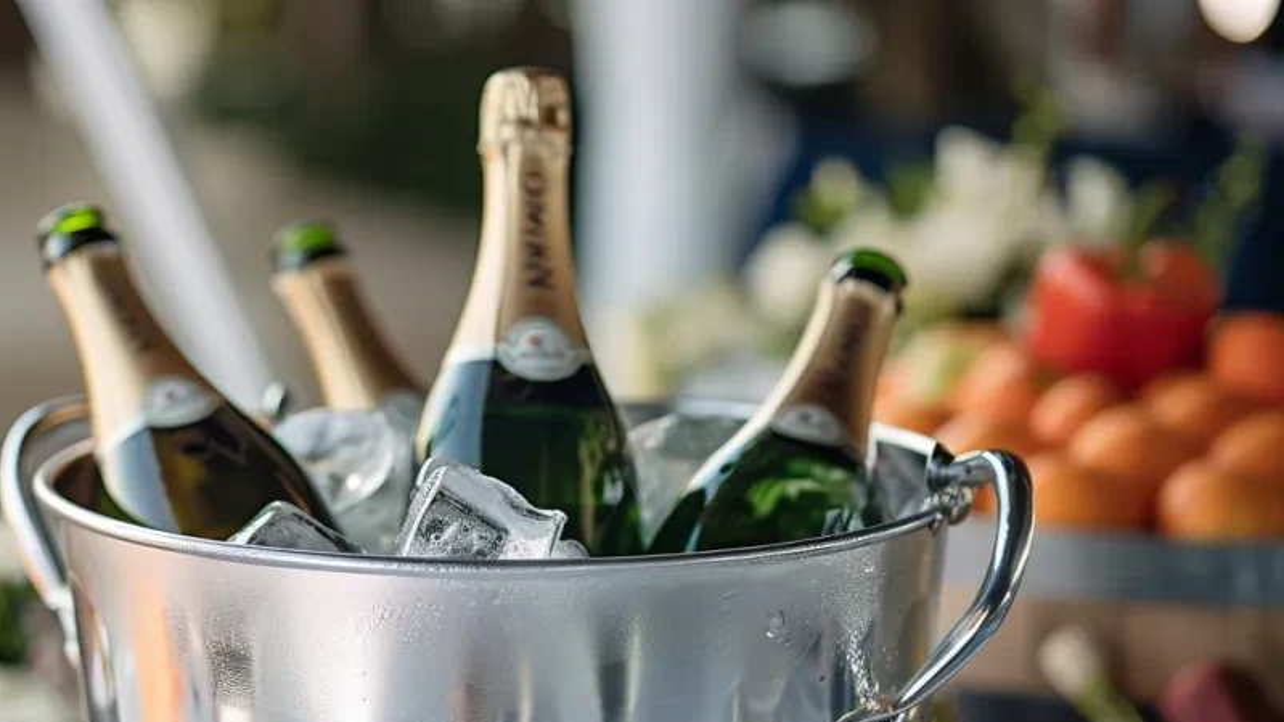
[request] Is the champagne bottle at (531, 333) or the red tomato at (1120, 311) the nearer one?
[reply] When the champagne bottle at (531, 333) and the red tomato at (1120, 311) are compared by distance to the camera, the closer is the champagne bottle.
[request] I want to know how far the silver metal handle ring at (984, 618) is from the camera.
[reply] The image puts the silver metal handle ring at (984, 618) at a depth of 34 inches.
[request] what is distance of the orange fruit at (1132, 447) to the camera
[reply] The distance between the camera and the orange fruit at (1132, 447) comes out to 54 inches.
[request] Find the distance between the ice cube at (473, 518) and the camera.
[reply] From the viewpoint of this photo, the ice cube at (473, 518) is 34 inches away.
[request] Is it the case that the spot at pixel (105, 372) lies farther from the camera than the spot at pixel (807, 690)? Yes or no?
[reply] yes
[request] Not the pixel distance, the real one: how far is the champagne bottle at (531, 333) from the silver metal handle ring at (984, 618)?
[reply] The distance from the champagne bottle at (531, 333) to the silver metal handle ring at (984, 618) is 9 inches.
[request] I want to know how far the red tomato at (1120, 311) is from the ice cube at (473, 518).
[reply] The real-world distance between the red tomato at (1120, 311) and the ice cube at (473, 518) is approximately 30 inches.
